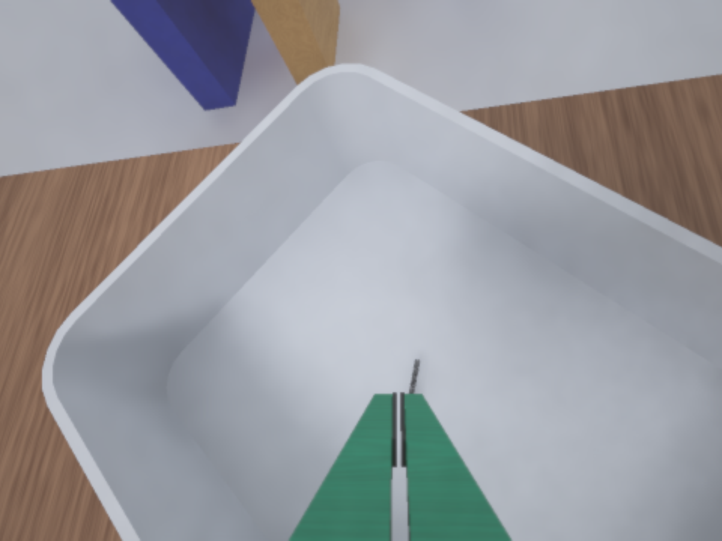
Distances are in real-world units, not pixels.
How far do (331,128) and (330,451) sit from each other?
0.159m

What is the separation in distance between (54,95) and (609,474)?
2.053m

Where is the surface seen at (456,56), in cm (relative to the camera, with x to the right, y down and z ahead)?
(26.5, -59.2, 118.3)

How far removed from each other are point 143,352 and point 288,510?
4.13 inches

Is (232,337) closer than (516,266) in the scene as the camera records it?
No

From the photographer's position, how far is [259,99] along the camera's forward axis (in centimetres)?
133.3

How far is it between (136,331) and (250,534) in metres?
0.106

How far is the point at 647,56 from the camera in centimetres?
101.9

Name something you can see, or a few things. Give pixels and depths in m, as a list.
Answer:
- bolt (414, 376): 0.199 m
- bin (504, 317): 0.201 m

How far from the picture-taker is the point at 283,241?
0.251 metres

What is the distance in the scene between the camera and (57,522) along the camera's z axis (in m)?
0.230

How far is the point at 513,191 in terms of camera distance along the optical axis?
17.8 cm

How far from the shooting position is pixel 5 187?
0.348 m

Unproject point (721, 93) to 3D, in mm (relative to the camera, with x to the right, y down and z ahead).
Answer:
(185, -91, 215)

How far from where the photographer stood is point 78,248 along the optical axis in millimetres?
300

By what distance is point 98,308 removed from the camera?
0.618 ft
